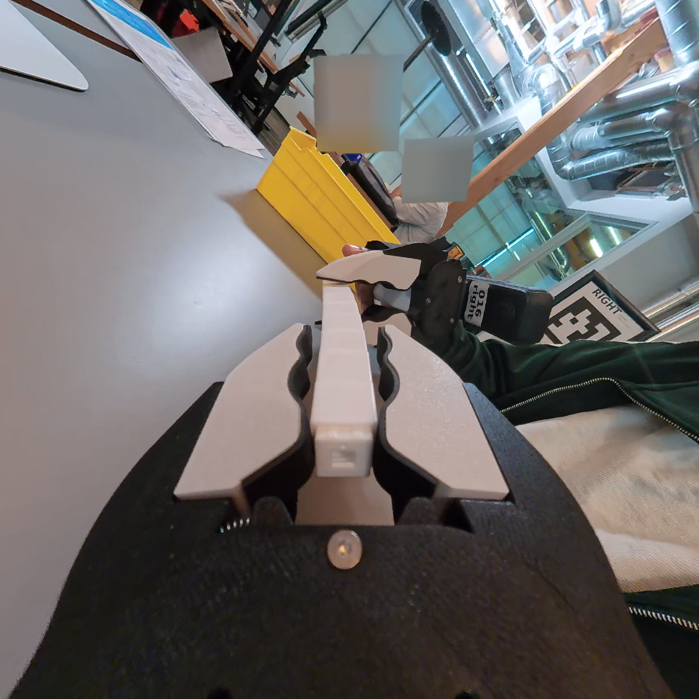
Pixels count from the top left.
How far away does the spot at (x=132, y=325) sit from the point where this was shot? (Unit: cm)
17.3
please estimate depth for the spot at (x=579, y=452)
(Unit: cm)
34.5
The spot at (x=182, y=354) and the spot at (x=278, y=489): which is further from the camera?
spot at (x=182, y=354)
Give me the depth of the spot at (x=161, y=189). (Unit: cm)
27.4
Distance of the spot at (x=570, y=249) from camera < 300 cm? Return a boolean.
False
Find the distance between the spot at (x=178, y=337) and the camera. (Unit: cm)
19.2
